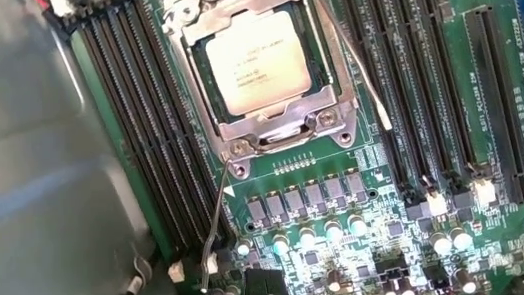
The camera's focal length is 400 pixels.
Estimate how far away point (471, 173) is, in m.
0.178
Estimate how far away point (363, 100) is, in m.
0.189
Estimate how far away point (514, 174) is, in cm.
17.6
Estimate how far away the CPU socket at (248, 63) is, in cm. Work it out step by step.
Physical size ≈ 7.7 cm
Opposite edges: (189, 87), (337, 29)
Size in pixels = √((337 − 189)² + (87 − 29)²) = 159 px
Distance from the camera = focal length × physical size ÷ size in pixels = 400 × 7.7 ÷ 159 = 19.4 cm
